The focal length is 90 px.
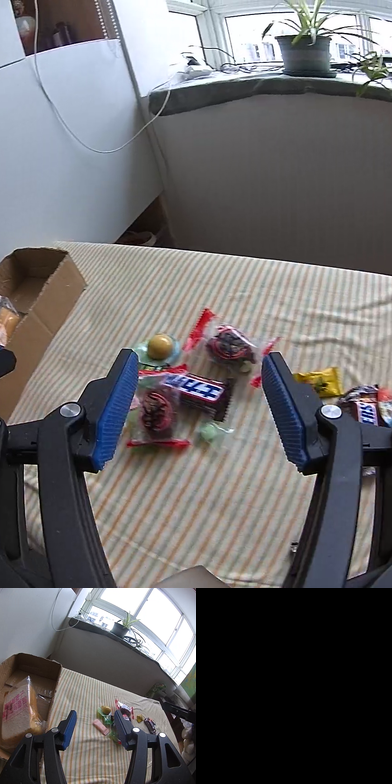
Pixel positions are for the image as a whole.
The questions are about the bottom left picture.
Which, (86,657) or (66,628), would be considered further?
(86,657)

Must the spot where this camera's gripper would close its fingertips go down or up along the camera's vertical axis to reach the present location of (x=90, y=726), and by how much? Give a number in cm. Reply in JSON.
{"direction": "down", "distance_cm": 6.3}

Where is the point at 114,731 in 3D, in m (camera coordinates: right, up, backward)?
(0.047, -0.127, -0.234)

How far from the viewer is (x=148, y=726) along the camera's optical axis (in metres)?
0.305

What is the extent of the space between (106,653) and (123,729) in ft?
2.372

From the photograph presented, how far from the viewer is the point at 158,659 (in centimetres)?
153.6

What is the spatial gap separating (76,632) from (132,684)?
2.439ft

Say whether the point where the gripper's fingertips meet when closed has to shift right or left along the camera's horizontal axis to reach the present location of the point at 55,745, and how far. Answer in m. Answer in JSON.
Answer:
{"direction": "left", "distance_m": 0.029}

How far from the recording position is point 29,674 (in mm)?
229

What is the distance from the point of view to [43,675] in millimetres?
252

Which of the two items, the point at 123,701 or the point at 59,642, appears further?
the point at 59,642

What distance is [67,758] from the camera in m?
0.131

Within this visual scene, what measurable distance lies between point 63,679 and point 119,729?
0.867 feet

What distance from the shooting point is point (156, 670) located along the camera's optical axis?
84.0 centimetres

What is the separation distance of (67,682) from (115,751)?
0.839 feet

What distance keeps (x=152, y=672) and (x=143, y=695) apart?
0.334m

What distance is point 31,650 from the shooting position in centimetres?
32.7

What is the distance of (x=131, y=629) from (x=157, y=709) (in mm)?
665

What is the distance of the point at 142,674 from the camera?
0.870m

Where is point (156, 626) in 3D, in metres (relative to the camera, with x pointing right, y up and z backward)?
(1.076, 1.082, -1.168)

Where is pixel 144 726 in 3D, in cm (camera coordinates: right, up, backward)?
(18.7, -15.9, -30.9)

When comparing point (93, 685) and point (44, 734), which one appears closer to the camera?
point (44, 734)

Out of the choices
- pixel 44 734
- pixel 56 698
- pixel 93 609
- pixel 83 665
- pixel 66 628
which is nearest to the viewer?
pixel 44 734

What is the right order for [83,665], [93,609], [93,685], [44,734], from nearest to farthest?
[44,734]
[93,685]
[83,665]
[93,609]

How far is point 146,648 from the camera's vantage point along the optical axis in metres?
1.446

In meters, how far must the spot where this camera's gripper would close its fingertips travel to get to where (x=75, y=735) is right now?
0.097

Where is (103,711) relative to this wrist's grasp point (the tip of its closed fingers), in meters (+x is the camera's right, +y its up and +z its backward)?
(0.021, -0.038, -0.134)
